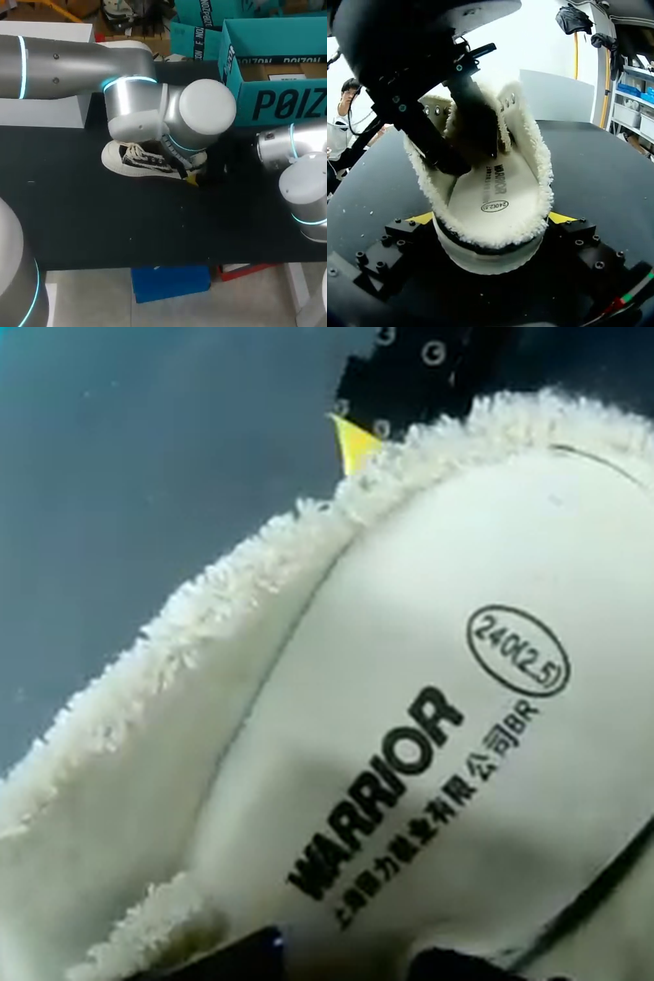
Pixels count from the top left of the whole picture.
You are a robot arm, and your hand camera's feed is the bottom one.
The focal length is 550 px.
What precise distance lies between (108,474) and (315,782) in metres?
0.16

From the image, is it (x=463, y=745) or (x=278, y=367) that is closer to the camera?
(x=463, y=745)

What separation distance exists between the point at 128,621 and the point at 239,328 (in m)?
0.11

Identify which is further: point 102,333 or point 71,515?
point 102,333

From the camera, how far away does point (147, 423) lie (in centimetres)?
19.1

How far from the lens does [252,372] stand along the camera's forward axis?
16.7 centimetres

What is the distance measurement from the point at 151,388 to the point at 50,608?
97 mm

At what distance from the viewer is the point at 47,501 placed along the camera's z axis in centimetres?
22.1

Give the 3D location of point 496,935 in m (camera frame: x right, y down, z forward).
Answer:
(0.029, 0.048, 0.082)

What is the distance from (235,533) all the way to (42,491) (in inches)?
5.24

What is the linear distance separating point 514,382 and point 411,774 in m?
0.10

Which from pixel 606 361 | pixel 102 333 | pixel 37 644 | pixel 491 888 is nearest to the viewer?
pixel 491 888

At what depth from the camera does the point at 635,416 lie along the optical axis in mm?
104

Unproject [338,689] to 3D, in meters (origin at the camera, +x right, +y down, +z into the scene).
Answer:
(0.002, 0.006, 0.092)

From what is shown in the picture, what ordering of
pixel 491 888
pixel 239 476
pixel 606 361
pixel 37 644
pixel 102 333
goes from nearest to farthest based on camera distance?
pixel 491 888 < pixel 606 361 < pixel 239 476 < pixel 37 644 < pixel 102 333

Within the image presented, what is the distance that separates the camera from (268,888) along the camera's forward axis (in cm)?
9.6

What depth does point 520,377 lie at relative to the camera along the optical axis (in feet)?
0.39

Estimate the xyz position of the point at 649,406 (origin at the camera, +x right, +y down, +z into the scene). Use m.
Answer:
(0.073, -0.061, 0.102)

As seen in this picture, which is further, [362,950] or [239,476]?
[239,476]

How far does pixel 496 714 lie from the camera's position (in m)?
0.08

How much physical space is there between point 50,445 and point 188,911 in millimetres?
232

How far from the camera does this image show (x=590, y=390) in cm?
11.0

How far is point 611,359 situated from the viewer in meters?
0.11
